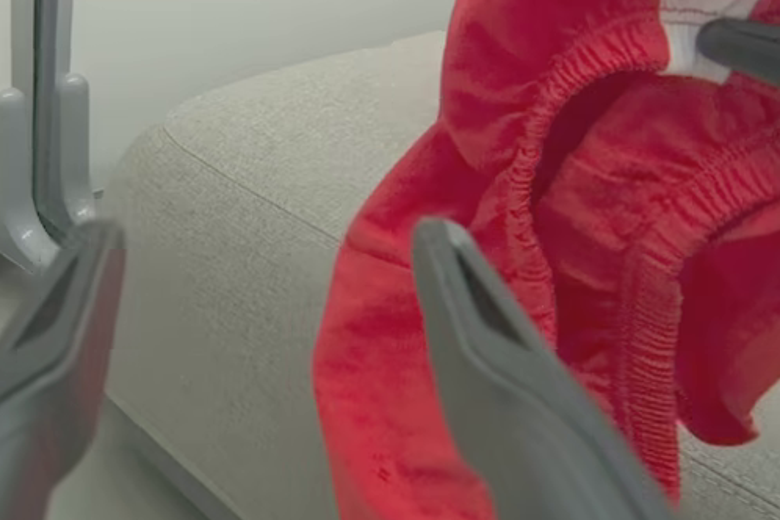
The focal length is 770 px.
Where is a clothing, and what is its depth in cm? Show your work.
Pixel: (657, 190)
Edge pixels: (440, 95), (744, 441)
Span in the image = sqrt((744 - 440)^2 + (441 - 95)^2) = 461 px
Physical span ≈ 13.2 cm
Distance from the camera = focal length * physical span / span in the image = 770 * 13.2 / 461 = 22.0 cm
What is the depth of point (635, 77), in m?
0.21
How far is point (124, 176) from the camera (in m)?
0.57
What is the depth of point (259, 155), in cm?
51.1
